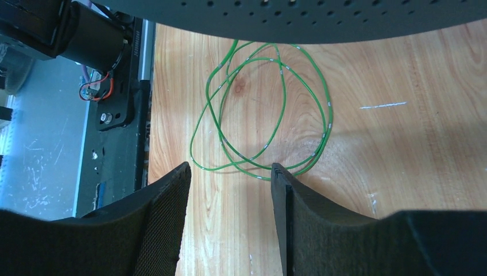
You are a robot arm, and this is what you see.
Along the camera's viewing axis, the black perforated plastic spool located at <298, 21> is 6.5 centimeters out.
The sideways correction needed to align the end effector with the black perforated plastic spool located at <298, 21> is 2.1 centimeters right.
